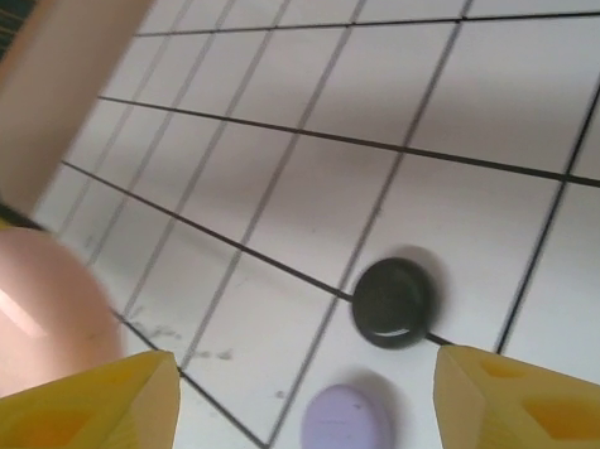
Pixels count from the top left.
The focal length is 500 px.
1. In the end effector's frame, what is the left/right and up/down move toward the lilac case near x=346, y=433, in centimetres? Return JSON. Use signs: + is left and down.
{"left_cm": -2, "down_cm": 14}
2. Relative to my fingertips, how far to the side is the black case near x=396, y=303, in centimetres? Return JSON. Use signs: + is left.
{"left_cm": -5}
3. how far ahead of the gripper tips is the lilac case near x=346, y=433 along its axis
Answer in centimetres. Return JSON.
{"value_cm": 10}
